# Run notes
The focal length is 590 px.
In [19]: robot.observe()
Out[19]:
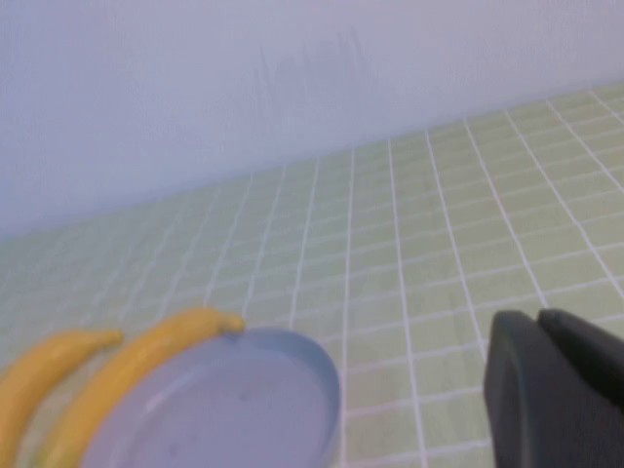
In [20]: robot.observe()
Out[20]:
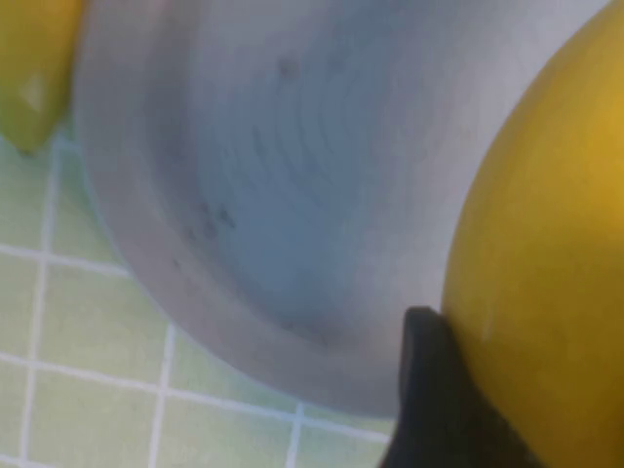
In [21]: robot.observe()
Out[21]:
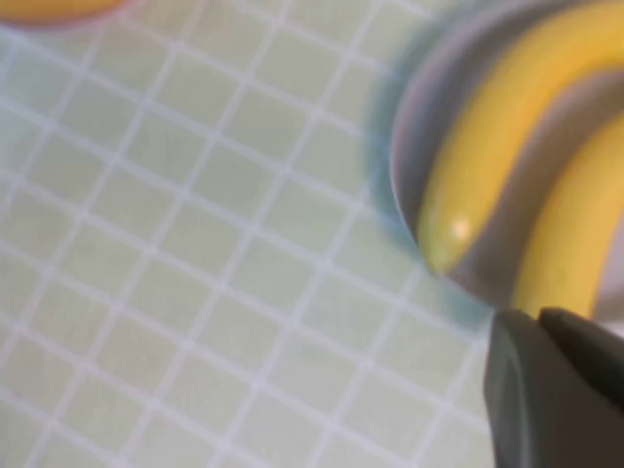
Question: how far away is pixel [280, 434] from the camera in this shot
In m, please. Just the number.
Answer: 0.334

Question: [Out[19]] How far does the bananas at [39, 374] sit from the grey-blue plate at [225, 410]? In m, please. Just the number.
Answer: 0.182

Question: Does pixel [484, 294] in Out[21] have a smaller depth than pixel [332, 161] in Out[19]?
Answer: Yep.

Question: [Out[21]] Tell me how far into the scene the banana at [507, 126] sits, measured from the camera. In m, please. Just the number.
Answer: 0.297

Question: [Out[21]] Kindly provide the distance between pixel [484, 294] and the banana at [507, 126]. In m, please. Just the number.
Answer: 0.091

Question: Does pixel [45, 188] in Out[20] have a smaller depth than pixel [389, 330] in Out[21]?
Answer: Yep.

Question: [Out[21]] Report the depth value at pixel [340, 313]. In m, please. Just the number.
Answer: 0.339

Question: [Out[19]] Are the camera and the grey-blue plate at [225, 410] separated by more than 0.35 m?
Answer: Yep.

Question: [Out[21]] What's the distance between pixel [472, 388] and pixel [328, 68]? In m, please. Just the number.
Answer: 0.204

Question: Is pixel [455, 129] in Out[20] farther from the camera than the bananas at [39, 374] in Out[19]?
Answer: Nope.

